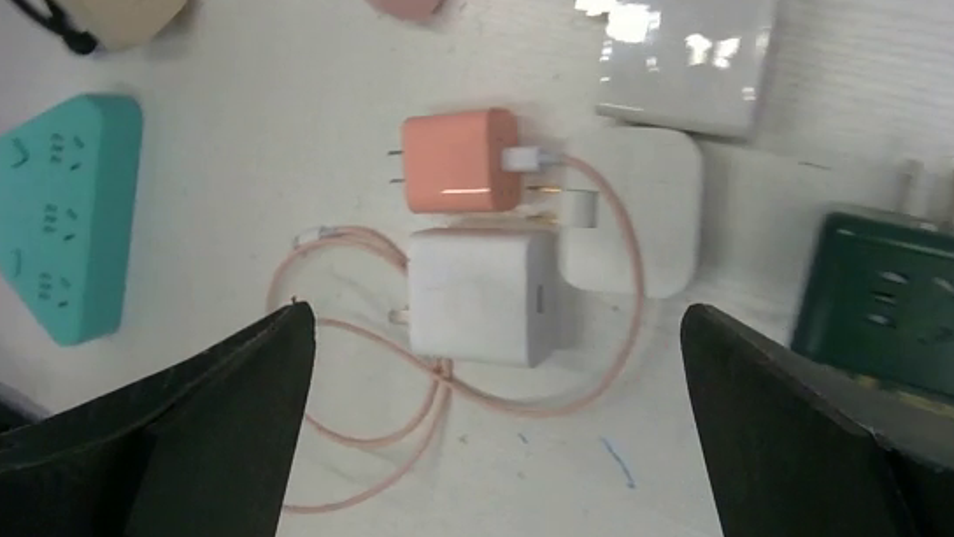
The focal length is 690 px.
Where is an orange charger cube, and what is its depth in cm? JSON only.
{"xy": [451, 150], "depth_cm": 27.7}
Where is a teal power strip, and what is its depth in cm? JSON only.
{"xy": [42, 193], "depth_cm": 39.1}
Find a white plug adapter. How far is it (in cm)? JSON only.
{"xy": [483, 285], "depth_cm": 28.0}
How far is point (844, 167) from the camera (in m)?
0.242
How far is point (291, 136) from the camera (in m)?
0.351
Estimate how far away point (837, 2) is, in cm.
23.7
